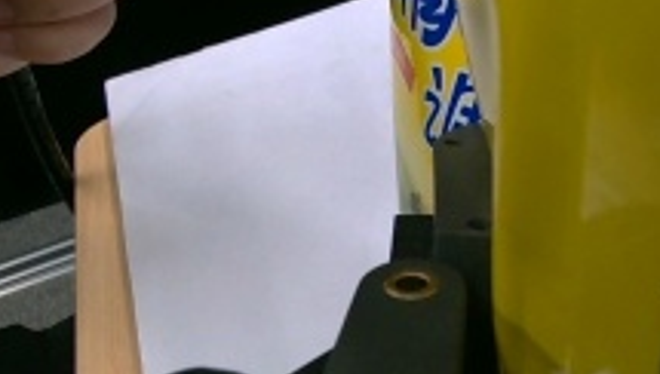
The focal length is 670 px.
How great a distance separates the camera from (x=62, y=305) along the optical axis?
1.188 meters

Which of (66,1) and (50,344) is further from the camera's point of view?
(50,344)

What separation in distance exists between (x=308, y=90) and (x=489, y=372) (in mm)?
306

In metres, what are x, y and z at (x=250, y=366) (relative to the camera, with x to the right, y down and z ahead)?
(-0.027, 0.064, 0.250)

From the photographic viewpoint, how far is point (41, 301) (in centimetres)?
120.4

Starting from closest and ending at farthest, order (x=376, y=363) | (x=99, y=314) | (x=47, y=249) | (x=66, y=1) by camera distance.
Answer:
(x=376, y=363), (x=66, y=1), (x=99, y=314), (x=47, y=249)

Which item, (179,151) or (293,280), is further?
(179,151)

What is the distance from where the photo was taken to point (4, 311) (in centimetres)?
120.8

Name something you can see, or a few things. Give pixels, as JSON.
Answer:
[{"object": "yellow film", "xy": [578, 96]}]

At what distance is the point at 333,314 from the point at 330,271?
0.022 metres

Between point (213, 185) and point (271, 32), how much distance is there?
0.142 meters

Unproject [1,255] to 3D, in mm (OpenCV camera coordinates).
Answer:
(-579, 122, 1321)

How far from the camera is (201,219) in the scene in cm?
31.7

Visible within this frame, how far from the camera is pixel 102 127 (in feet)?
1.334

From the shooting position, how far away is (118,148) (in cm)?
37.6

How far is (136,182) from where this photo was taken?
350 millimetres

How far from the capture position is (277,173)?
12.94 inches

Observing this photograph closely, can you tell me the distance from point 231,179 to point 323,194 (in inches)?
1.99
